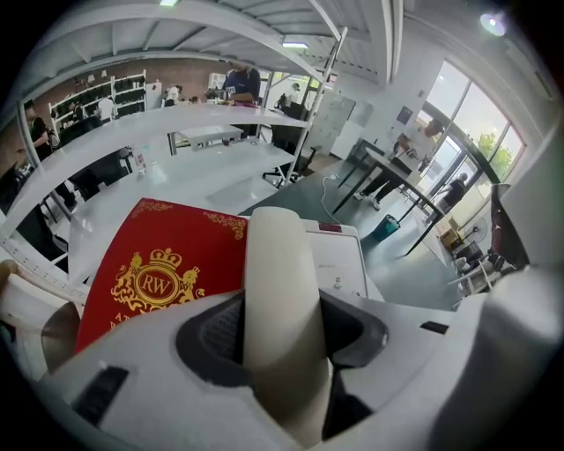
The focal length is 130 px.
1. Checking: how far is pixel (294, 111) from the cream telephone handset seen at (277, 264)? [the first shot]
~131.7 cm
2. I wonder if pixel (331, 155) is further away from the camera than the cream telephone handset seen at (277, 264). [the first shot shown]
yep
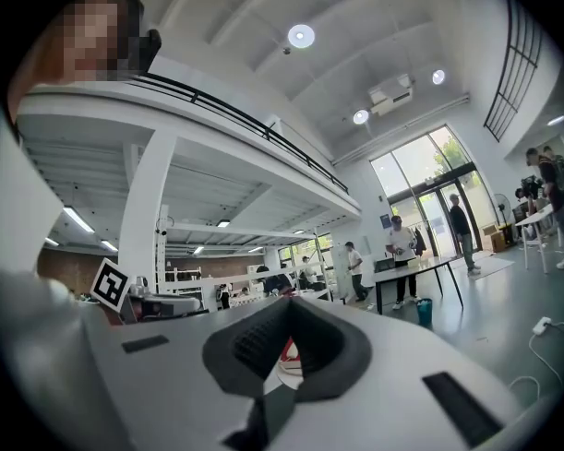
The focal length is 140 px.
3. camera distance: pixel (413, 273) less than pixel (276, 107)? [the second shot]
yep
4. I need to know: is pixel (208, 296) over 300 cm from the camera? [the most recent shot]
yep
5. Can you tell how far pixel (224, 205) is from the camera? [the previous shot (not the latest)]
I'd estimate 126.6 cm.
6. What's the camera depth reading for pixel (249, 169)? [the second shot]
About 162.8 cm.
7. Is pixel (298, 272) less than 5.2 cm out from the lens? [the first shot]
nope
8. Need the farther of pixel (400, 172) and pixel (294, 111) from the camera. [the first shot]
Probably pixel (400, 172).
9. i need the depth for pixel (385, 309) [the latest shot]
About 189.9 cm.
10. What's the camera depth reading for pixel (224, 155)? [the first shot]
I'd estimate 96.3 cm.
